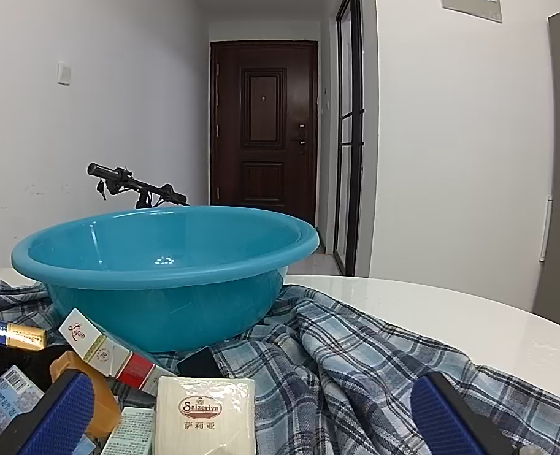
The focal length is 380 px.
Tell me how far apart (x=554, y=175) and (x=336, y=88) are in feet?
6.961

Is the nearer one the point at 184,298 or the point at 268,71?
the point at 184,298

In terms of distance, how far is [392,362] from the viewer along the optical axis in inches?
11.71

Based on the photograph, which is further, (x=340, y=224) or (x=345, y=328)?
(x=340, y=224)

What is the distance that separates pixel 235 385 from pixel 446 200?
5.168 ft

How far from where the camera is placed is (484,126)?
4.864 feet

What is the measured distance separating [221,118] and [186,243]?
149.35 inches

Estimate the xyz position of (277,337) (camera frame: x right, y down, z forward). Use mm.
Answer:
(-2, 103, 344)

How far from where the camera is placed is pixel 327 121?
11.892 feet

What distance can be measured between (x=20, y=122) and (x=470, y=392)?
1.357m

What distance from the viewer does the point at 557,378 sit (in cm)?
28.9

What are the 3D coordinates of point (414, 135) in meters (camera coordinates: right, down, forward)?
(0.578, -0.398, 1.514)

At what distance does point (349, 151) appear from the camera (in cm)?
272.6

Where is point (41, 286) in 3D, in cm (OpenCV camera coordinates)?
(-35.5, 8.1, 47.7)

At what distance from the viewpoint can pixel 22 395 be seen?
0.568 feet

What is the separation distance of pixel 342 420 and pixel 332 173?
3.283 metres

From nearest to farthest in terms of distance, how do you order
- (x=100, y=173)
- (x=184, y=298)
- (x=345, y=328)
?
(x=184, y=298) → (x=345, y=328) → (x=100, y=173)

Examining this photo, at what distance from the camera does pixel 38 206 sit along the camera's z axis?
1155 millimetres

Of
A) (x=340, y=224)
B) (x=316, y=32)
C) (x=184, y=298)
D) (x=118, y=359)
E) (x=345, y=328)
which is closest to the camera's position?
(x=118, y=359)

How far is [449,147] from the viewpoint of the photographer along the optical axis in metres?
1.515

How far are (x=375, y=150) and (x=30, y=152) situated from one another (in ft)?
4.468

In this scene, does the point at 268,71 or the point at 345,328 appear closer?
the point at 345,328

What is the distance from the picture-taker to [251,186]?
4.250 meters
